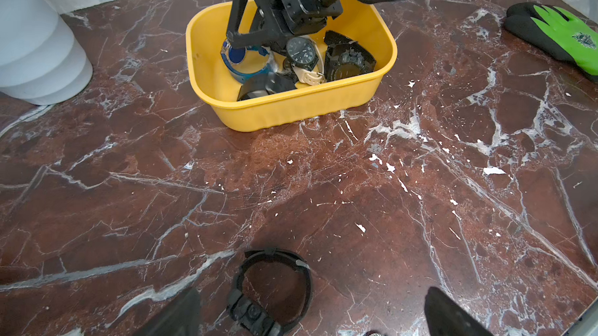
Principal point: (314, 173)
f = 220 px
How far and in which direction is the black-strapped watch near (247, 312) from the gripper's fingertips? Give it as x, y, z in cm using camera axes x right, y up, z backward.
(-5.3, -5.0, -7.7)
